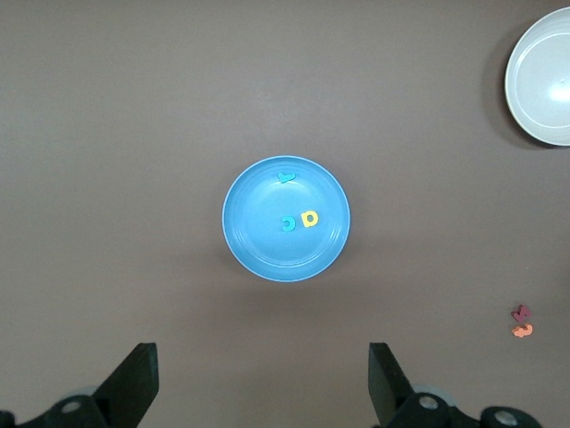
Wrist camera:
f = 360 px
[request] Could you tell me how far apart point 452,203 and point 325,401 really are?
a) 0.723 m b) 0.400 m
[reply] b
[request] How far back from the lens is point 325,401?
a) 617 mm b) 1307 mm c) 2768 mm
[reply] a
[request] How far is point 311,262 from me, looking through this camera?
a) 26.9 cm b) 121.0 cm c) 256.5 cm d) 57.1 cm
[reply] d
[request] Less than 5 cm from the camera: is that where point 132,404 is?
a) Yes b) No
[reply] b
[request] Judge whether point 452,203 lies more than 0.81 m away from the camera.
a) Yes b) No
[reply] b
